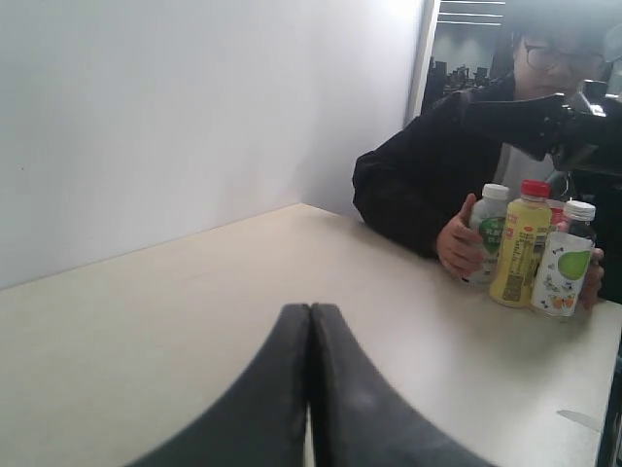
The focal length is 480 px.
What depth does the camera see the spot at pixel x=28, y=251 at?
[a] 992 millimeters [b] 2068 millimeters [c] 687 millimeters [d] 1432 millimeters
c
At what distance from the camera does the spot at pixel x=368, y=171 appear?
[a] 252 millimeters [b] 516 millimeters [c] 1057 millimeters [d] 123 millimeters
c
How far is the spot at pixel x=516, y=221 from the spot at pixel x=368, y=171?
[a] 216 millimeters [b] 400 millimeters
b
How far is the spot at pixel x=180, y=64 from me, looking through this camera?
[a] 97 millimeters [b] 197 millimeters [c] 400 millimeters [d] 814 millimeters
d
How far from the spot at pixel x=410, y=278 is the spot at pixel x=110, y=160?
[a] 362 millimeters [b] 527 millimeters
b
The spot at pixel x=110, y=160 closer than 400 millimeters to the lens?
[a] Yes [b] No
b
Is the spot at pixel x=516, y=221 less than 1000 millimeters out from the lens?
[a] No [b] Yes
b
